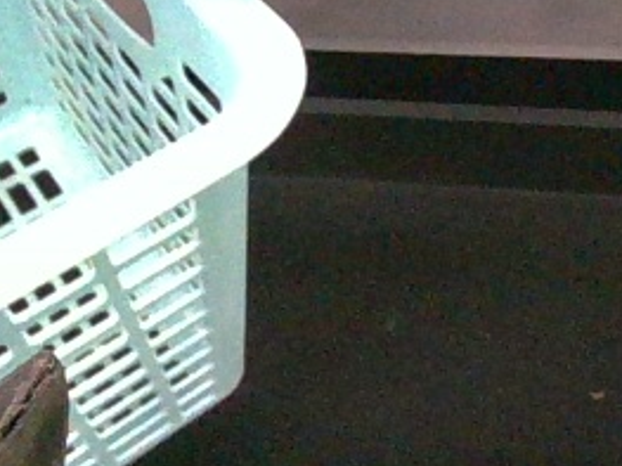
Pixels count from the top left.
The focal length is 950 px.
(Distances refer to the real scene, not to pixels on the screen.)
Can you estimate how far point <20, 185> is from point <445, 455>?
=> 29.9cm
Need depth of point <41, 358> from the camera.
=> 10.4cm
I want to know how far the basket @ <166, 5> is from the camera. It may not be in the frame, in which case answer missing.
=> 29.7cm
